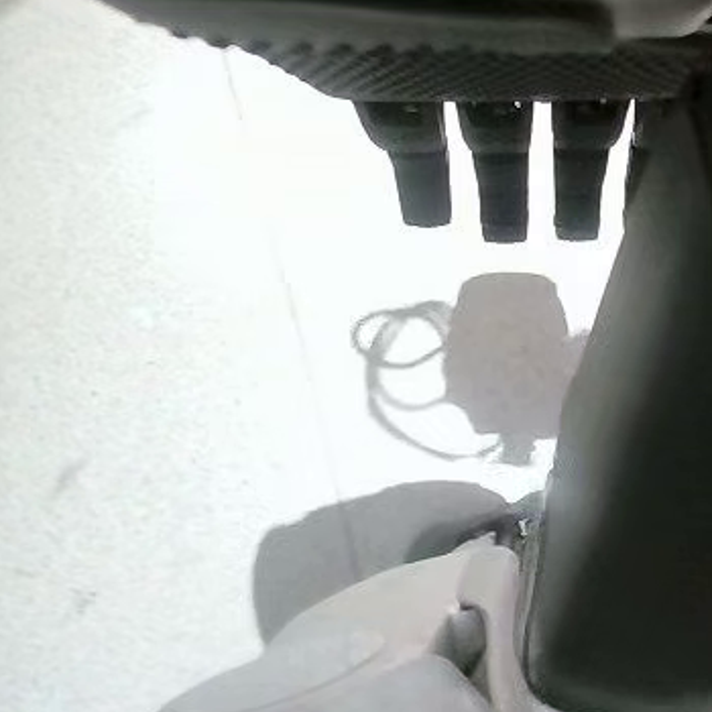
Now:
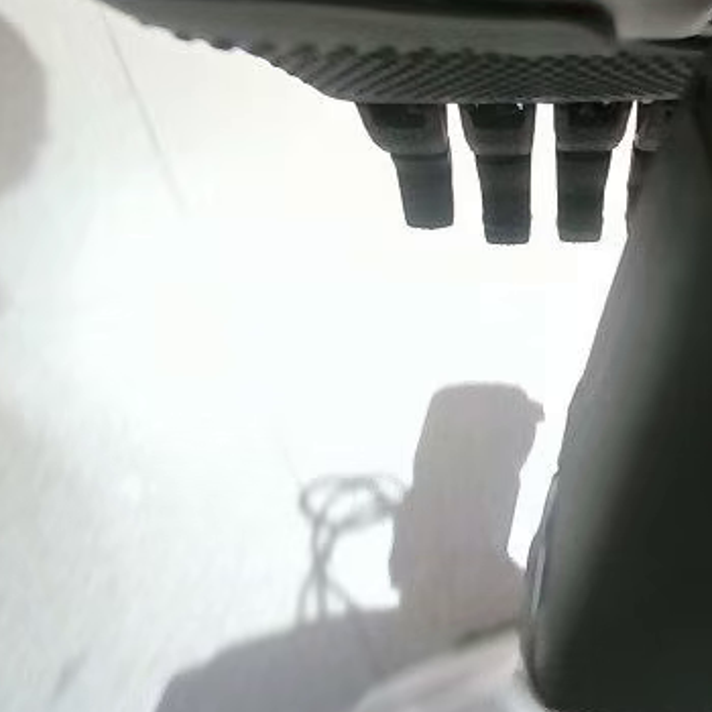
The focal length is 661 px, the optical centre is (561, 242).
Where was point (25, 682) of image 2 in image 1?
[31, 473]
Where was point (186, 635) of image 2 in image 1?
[179, 461]
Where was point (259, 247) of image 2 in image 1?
[296, 96]
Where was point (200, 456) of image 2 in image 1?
[212, 297]
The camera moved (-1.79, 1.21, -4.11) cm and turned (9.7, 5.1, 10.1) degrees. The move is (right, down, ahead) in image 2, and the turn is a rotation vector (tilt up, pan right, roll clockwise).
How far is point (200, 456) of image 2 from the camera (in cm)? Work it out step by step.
In image 1: (212, 297)
Lens distortion: small
With the camera's turn undone = (212, 297) rotated by (-9.7, -5.1, -10.1) degrees = (145, 491)
Parallax in x = 145 - 200 = -55 px
Pixels from centre = 145 - 561 = -416 px
Depth = (focal length * move right - pixels from centre * move ahead) / parallax = (661 * (-1.79) - (-416) * (-4.11)) / (-55) = (-1183.19 - 1709.76) / (-55) = -2892.95 / (-55) = 52.6 cm
